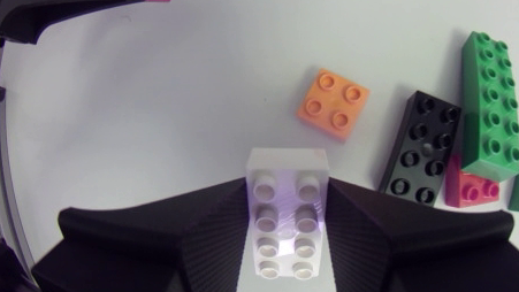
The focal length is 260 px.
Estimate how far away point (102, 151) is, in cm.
18.2
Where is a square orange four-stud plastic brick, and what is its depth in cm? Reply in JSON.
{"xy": [331, 105], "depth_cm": 14.3}
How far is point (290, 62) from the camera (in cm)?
17.3
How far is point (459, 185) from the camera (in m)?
0.122
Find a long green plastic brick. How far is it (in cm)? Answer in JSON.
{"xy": [490, 155], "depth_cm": 10.1}
